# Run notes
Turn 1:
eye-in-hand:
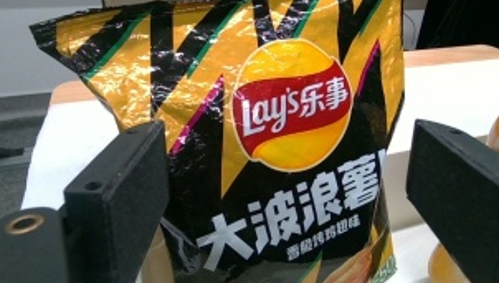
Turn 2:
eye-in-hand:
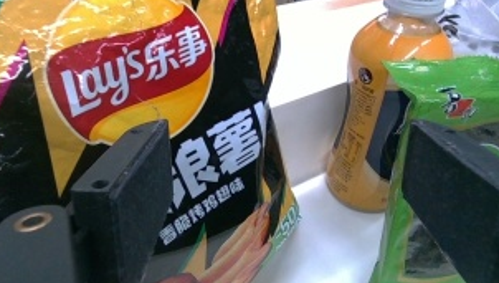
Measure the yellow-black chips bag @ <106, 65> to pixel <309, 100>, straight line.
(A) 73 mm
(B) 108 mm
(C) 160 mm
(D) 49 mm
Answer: C
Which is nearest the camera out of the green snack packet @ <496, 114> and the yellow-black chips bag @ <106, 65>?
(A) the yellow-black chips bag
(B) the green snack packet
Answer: A
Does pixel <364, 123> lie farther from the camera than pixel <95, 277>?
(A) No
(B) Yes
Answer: B
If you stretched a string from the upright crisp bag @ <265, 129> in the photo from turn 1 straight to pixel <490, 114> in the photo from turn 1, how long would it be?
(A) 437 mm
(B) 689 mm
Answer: A
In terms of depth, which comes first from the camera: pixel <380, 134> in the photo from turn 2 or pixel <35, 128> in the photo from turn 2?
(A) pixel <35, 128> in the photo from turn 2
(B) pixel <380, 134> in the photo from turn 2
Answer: A
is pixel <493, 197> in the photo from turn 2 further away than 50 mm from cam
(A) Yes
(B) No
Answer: A
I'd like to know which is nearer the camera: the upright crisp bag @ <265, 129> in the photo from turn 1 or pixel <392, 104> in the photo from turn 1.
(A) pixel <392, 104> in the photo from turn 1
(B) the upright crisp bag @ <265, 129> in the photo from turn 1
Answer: B
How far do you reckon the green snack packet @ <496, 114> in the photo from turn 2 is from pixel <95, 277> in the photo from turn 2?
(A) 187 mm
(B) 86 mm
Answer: A
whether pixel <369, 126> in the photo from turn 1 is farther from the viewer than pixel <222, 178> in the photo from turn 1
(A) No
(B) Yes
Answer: B
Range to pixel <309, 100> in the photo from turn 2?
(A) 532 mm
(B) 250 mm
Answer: B
